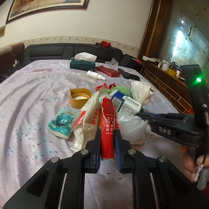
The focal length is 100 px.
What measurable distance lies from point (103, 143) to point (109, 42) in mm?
1900

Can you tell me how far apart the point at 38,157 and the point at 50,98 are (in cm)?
19.7

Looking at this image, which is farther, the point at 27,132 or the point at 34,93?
the point at 34,93

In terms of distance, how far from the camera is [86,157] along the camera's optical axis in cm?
6.9

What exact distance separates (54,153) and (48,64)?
0.610 m

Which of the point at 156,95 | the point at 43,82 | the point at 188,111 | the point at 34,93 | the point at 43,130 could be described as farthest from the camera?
the point at 188,111

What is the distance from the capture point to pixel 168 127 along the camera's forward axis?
10.3 cm

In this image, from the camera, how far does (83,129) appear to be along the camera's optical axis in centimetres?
15.5

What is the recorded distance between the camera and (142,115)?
0.574ft

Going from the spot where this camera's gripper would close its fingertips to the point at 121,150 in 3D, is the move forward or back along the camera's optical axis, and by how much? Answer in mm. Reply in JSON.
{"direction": "back", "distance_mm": 55}

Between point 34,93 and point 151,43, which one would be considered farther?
point 151,43

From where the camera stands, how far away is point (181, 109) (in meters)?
0.678

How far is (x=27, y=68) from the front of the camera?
46.2 centimetres

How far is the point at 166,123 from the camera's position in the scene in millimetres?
109

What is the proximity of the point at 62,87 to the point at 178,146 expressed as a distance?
1.473 feet

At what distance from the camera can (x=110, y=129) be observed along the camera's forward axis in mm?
100

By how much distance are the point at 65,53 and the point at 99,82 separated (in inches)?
51.30

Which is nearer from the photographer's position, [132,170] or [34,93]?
[132,170]

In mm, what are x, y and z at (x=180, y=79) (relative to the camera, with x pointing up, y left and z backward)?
(244, -724, -722)

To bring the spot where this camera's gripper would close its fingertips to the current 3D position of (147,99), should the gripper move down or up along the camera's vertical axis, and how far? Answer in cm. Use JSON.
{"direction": "up", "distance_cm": 5.1}

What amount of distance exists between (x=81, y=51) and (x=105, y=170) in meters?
1.618

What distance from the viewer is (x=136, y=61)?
4.412 feet

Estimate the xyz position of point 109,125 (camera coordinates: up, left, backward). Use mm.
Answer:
(-22, -5, -102)

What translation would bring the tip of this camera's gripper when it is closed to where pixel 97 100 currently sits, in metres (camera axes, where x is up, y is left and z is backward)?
(0.047, 0.019, -0.074)

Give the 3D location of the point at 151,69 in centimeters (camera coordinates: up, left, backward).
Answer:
(47.3, -61.1, -114.2)

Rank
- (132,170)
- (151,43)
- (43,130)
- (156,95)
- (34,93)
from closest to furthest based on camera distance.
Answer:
1. (132,170)
2. (43,130)
3. (34,93)
4. (156,95)
5. (151,43)

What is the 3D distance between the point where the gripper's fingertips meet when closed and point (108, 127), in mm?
32
